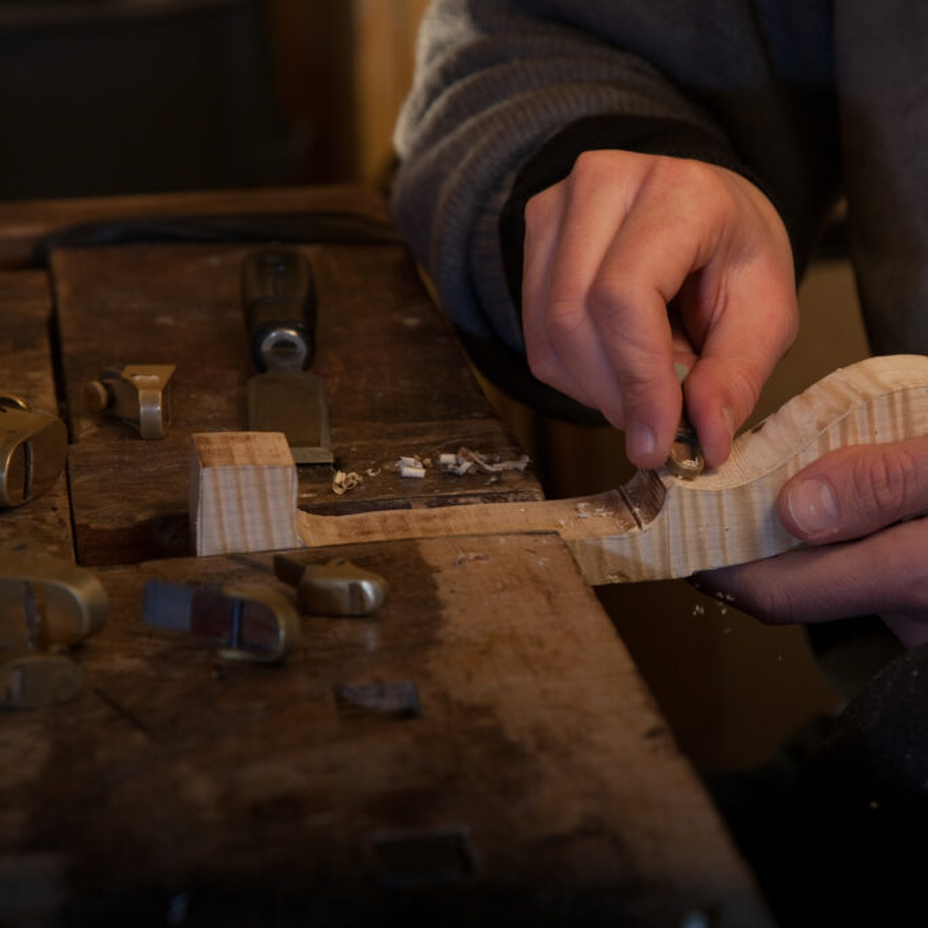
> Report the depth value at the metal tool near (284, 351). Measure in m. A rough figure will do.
Approximately 0.78 metres.
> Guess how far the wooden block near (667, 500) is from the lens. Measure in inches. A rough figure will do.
It's 26 inches away.
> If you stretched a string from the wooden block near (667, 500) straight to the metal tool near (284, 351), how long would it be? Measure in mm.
The distance is about 193 millimetres.
